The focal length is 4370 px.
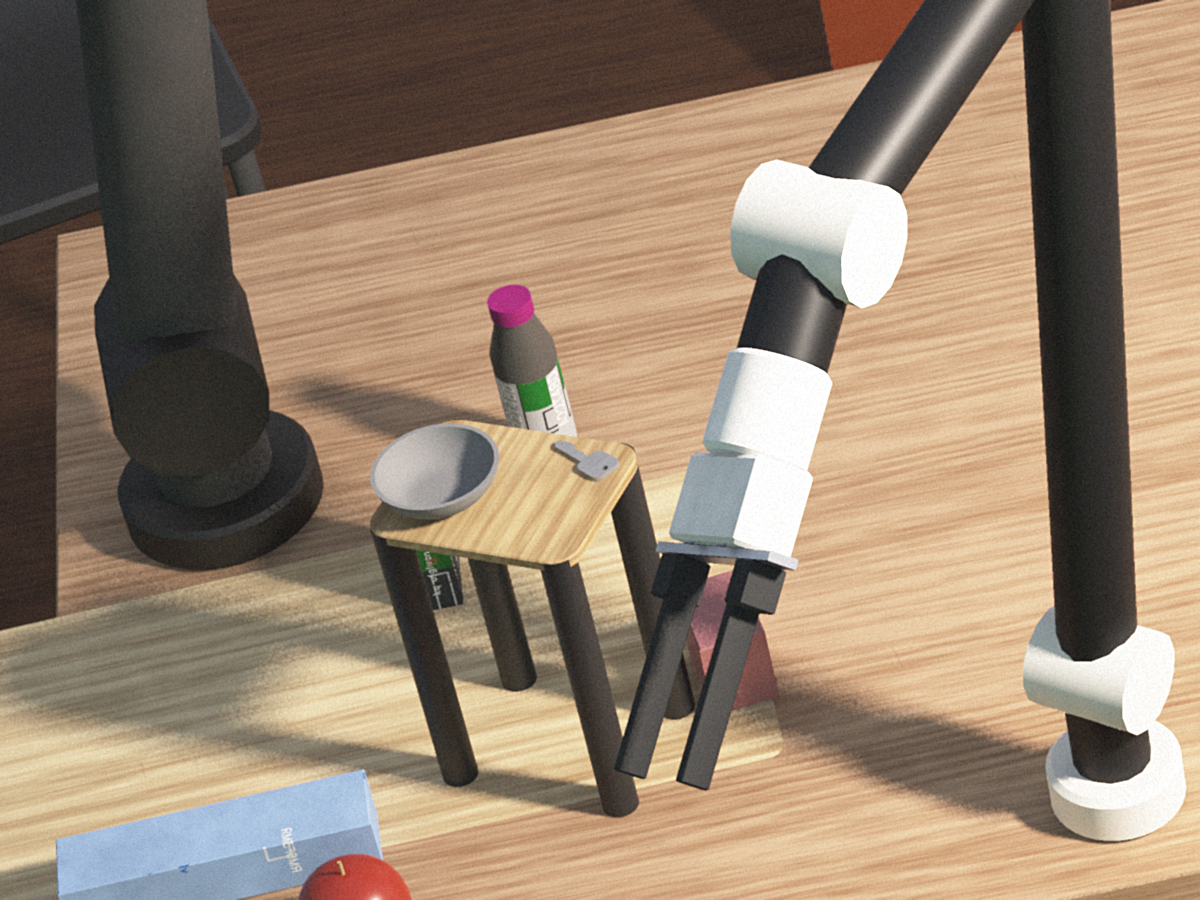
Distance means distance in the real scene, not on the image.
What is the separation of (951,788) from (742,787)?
133mm

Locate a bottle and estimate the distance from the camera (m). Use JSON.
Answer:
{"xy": [527, 365], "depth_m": 2.943}

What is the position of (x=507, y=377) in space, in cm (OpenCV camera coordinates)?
(-6.3, -4.9, 295.2)

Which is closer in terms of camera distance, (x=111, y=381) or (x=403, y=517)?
(x=403, y=517)

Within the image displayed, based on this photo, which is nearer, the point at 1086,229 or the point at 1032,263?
the point at 1086,229

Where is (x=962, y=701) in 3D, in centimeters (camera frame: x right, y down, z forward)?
(22.9, 15.9, 275.7)

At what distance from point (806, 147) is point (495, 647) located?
23.34 inches

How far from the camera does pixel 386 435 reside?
3.074 meters

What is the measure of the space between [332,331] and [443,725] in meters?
0.512

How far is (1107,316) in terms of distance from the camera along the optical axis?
244.6 centimetres

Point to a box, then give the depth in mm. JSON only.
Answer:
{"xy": [224, 845], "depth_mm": 2725}

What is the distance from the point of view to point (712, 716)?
2176 millimetres

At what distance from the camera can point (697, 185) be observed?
3.232m

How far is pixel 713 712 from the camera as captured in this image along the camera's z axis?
2.176 meters

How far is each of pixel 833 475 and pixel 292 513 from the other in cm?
37.2

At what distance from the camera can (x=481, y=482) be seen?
2661mm

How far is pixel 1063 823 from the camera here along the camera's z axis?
265.2 centimetres

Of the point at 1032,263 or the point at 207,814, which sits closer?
the point at 207,814

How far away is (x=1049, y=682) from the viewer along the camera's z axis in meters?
2.585
